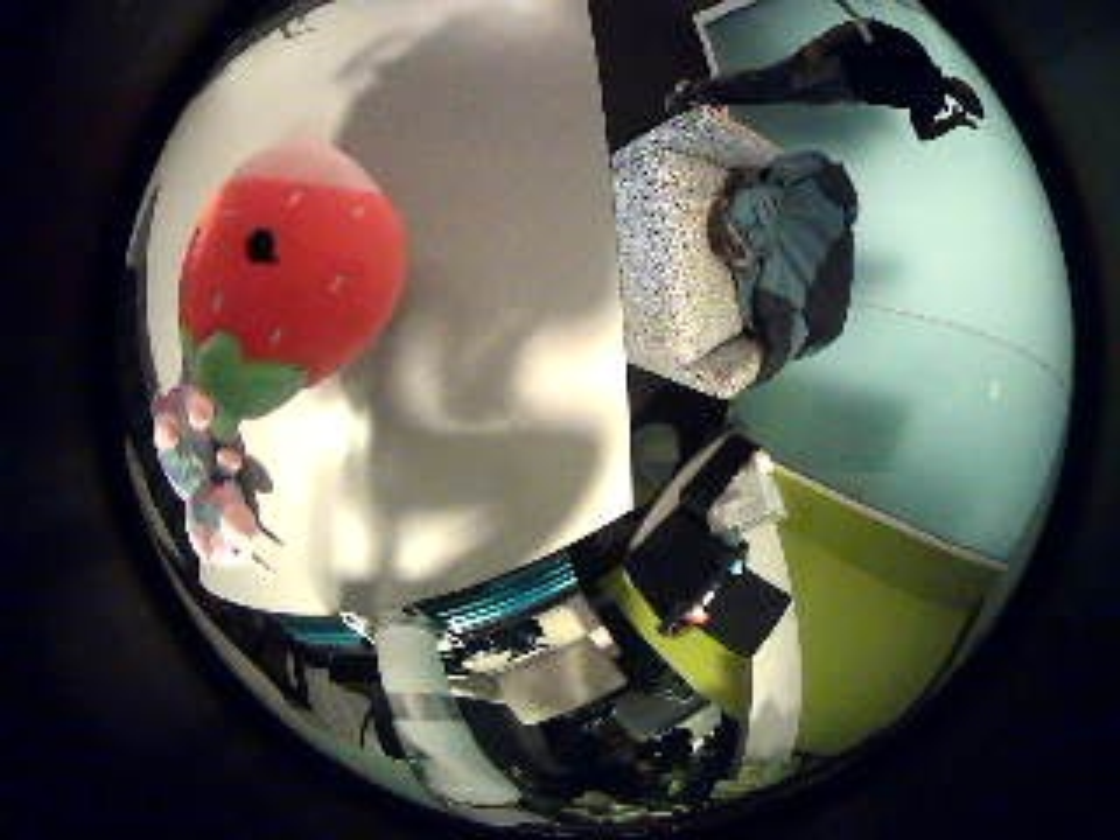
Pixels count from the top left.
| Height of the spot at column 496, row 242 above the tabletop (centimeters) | 0 |
